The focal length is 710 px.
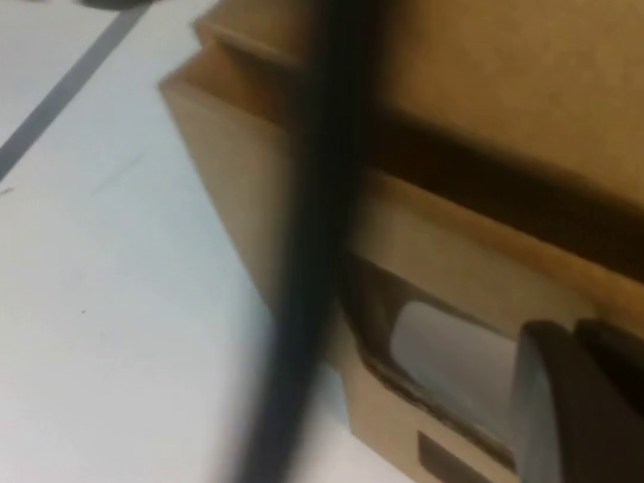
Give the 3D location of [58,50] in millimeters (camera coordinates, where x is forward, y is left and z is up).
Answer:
(718, 266, 194)

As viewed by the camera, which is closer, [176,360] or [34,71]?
[176,360]

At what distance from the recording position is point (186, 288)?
507 mm

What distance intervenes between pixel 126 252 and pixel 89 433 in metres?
0.142

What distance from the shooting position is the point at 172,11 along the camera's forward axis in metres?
0.701

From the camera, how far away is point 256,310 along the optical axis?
0.477 m

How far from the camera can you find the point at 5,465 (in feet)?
1.490

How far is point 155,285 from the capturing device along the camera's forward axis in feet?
1.684

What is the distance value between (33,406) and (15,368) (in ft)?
0.121

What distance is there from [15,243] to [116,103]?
0.530 feet

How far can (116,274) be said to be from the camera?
0.529m

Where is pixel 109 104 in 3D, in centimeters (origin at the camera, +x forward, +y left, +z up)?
(65.1, 19.5, 12.6)

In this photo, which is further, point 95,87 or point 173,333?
point 95,87

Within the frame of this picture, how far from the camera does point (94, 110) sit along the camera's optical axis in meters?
0.651

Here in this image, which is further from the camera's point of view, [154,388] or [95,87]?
[95,87]

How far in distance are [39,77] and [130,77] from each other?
0.336 ft

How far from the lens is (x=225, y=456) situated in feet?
1.393

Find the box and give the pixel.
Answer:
(517, 52)
